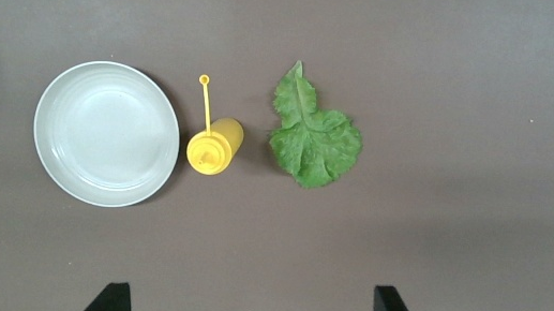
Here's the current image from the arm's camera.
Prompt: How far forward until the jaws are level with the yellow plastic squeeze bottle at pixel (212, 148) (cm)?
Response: 26.7 cm

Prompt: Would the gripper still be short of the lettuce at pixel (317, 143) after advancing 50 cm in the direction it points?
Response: No

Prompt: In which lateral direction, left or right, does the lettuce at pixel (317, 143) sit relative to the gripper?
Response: Right

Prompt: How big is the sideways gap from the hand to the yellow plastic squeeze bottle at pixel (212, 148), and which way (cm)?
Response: Left: 5.9 cm

